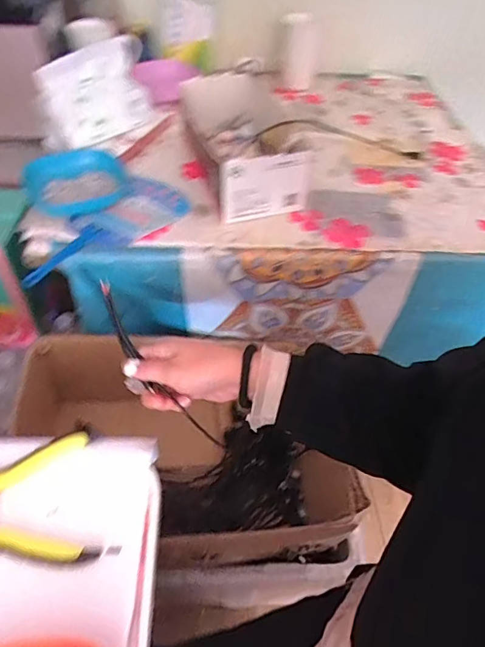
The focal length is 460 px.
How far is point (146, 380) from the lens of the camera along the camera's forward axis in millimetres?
462

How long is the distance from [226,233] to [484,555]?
18.11 inches

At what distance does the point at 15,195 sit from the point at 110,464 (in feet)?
1.70

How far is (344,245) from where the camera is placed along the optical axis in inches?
24.27

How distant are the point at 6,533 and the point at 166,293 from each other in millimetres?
352

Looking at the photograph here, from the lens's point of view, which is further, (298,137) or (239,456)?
(239,456)

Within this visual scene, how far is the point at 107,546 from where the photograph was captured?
380 mm

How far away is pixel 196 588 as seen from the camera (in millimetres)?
642

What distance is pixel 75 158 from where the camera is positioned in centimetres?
65.8

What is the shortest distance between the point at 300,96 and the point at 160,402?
66.2 cm

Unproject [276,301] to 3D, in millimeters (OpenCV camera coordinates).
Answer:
(49, -32, 664)

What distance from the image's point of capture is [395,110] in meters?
0.85

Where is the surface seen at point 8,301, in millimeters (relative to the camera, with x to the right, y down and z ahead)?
(-390, -37, 765)

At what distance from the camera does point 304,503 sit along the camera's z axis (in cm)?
74.8

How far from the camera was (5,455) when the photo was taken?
1.411ft

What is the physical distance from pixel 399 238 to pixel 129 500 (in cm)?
47.0

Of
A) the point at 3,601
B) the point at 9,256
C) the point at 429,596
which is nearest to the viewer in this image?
the point at 429,596

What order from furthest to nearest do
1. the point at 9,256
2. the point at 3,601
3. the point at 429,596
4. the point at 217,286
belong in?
the point at 9,256
the point at 217,286
the point at 3,601
the point at 429,596

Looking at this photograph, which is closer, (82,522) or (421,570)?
(421,570)

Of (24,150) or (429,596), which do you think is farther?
(24,150)

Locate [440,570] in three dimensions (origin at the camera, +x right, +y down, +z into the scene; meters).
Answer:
(0.135, 0.169, 0.314)

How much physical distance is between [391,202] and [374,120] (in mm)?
238

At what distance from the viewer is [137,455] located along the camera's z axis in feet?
1.43
